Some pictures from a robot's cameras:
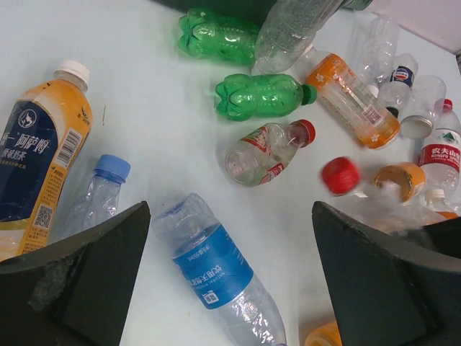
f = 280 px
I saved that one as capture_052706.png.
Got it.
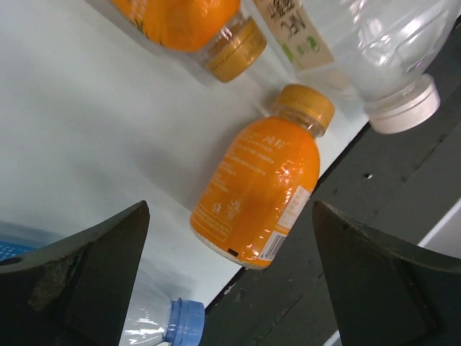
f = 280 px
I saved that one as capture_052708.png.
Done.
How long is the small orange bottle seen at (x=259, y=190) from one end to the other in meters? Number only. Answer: 0.116
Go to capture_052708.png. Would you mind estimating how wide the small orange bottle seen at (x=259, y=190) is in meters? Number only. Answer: 0.060
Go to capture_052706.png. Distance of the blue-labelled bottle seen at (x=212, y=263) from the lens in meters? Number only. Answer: 0.272
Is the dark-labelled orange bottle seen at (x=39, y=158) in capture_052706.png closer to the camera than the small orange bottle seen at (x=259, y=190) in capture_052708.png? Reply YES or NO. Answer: NO.
